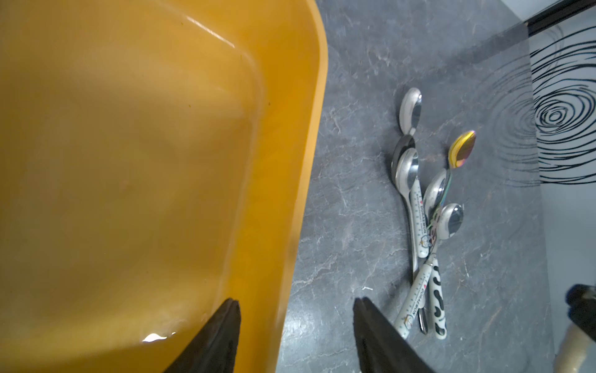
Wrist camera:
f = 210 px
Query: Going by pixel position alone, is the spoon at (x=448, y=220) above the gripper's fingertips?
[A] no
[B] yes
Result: B
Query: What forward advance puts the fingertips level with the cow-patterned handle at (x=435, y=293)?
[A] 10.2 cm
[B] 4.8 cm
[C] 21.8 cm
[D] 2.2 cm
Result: A
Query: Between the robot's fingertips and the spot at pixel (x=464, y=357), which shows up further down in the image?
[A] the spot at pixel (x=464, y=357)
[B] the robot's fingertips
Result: A
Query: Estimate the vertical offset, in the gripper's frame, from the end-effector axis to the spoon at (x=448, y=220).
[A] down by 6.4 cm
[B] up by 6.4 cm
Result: A
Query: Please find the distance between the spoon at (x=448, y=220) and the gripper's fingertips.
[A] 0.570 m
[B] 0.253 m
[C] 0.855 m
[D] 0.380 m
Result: B
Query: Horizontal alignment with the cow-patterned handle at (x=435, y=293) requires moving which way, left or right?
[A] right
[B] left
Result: A
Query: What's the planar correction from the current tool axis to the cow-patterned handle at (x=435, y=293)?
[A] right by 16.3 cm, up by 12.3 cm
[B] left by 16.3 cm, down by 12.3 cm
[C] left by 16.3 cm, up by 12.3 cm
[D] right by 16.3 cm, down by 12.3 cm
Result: D
